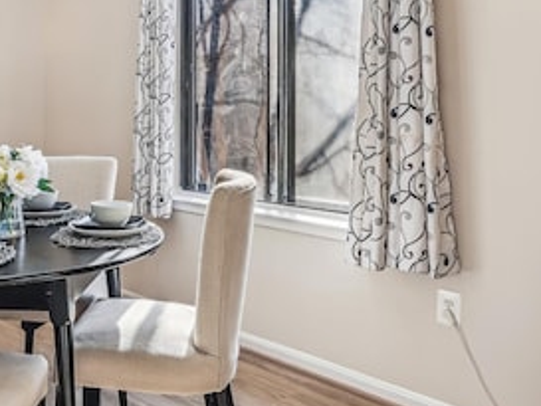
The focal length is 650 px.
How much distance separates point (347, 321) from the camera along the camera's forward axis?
2.86 m

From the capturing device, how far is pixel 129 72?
3.77 metres

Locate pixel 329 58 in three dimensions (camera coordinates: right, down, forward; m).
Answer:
(0.25, -0.65, 2.93)

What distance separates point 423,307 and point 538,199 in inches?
23.4

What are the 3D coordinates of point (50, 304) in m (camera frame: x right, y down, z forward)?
(-0.58, 0.27, 1.68)

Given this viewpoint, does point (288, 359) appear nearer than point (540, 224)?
No

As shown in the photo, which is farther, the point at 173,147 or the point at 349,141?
the point at 173,147

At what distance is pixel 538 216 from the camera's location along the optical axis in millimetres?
2350

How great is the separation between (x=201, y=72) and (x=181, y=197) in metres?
0.69

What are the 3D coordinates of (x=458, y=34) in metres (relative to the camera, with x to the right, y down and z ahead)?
(0.67, -0.62, 2.45)

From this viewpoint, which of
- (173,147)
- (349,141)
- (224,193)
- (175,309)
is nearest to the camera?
(224,193)

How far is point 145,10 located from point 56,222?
1583 mm

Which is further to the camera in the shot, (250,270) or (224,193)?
(250,270)

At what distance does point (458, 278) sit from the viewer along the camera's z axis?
8.34ft

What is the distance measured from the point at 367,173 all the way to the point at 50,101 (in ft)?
8.93

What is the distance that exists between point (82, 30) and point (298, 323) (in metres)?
2.39

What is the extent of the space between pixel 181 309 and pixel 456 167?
1.13 metres

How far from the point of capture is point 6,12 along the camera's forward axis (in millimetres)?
4183

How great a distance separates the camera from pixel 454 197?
2515 mm

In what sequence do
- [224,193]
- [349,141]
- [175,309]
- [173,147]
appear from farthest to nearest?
1. [173,147]
2. [349,141]
3. [175,309]
4. [224,193]

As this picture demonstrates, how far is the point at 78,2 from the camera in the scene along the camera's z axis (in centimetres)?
410

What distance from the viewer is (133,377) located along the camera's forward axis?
6.07 feet

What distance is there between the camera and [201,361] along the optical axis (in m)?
1.85
